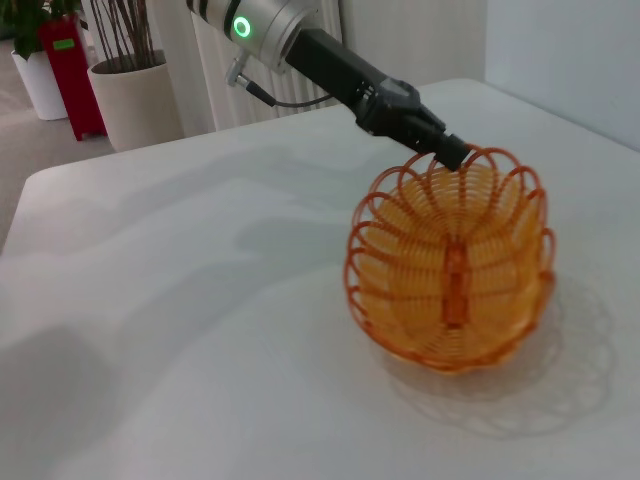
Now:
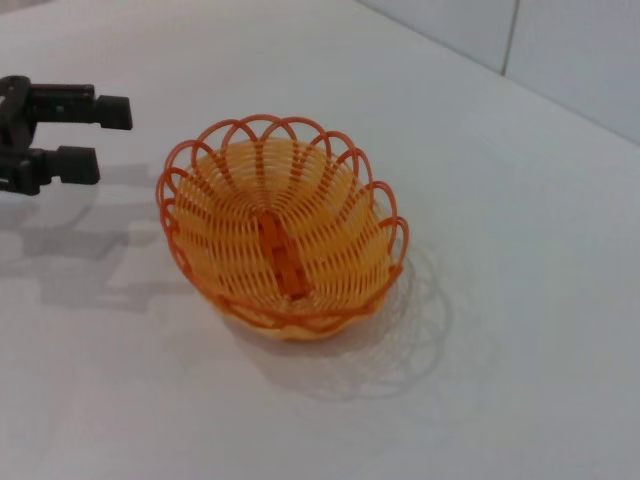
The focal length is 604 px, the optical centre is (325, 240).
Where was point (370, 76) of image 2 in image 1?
[591, 190]
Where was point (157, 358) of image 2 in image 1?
[383, 446]
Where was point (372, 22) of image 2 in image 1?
[589, 139]
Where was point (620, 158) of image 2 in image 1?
out of view
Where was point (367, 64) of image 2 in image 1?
[587, 178]
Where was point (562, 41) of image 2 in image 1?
out of view
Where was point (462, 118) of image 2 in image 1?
out of view
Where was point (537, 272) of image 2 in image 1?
out of view
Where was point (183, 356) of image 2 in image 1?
[408, 448]
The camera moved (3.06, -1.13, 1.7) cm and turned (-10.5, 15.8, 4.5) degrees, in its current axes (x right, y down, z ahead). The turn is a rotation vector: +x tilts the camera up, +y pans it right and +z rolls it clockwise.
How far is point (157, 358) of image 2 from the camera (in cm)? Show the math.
Match in image 1: (383, 446)
Lens distortion: small
With the camera's turn undone = (383, 446) rotated by (10.5, -15.8, -4.5) degrees = (227, 331)
Parallax in x = 227 - 157 = 70 px
Pixels from centre = 227 - 325 = -98 px
Depth = (focal length * move right - pixels from centre * move ahead) / parallax = (604 * 3.06 - (-98) * 1.7) / 70 = (1848.24 - (-166.6)) / 70 = 2014.84 / 70 = 28.8 cm
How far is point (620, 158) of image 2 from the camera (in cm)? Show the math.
Match in image 1: out of view, so can't triangulate
Depth: about 40.6 cm
